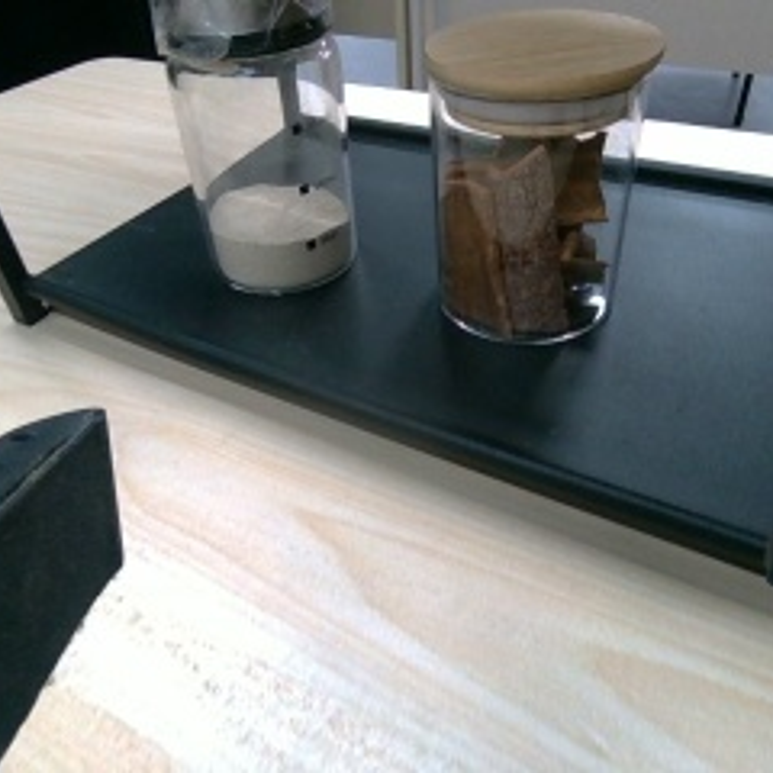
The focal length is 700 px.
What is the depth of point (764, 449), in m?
0.20
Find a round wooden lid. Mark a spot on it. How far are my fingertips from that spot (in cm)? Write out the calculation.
Where the fingertips would meet: pixel (431, 427), depth: about 11.2 cm
Round wooden lid: pixel (565, 56), depth: about 18.9 cm
Forward = object depth - fingertip depth = 18.9 - 11.2 = 7.7 cm
Right of the fingertips: about 4.3 cm
Down from the fingertips: about -9.6 cm
Straight-line distance = sqrt(forward^2 + right^2 + down^2) = sqrt(7.7^2 + 4.3^2 + (-9.6)^2) = 13.0 cm
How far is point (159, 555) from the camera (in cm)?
19.3
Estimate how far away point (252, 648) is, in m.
0.17
